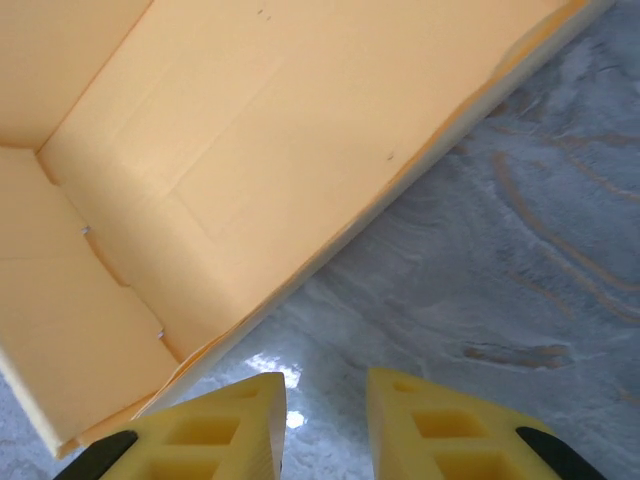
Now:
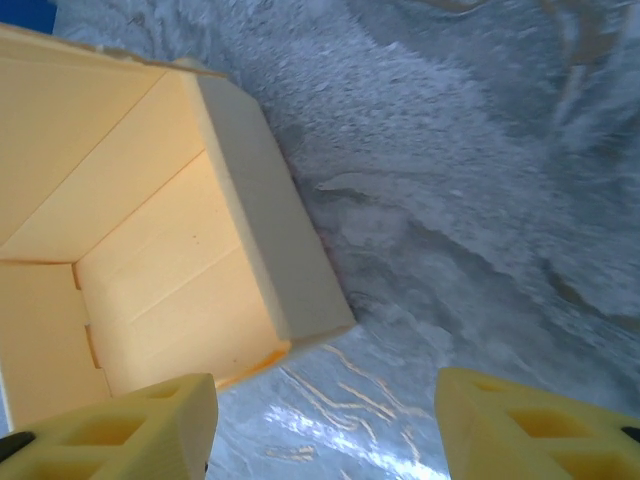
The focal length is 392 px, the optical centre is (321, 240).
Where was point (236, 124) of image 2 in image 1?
out of view
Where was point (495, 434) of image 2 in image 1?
on the gripper
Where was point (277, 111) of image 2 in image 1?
out of view
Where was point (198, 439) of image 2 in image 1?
on the gripper
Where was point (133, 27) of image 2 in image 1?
out of view
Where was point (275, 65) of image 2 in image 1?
out of view
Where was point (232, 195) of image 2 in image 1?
out of view
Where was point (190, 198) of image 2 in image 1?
out of view
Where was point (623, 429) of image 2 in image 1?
on the gripper
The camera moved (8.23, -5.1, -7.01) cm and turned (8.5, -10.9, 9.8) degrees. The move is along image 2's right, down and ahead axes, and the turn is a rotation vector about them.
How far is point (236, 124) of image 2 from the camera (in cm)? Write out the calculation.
In image 1: out of view, so can't triangulate
Depth by eye ~ 13.2 cm
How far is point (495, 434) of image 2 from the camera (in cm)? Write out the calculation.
In image 1: it moves with the camera, so can't triangulate
Depth by eye ~ 6.4 cm
